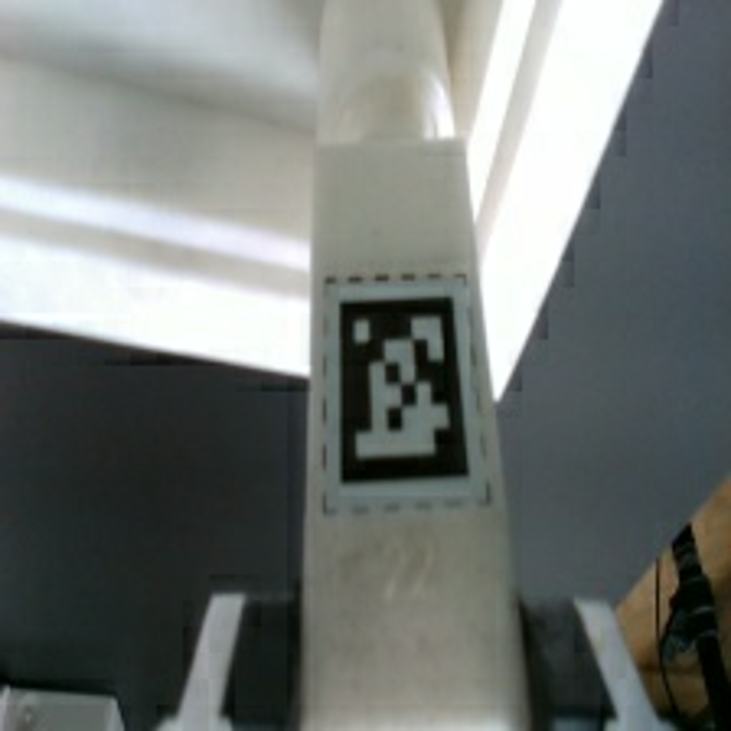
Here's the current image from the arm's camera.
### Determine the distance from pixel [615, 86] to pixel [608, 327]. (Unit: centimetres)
9.5 centimeters

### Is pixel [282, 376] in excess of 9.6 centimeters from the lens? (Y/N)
Y

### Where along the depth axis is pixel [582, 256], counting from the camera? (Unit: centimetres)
18.4 centimeters

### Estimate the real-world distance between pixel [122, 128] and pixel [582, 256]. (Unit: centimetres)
15.0 centimeters

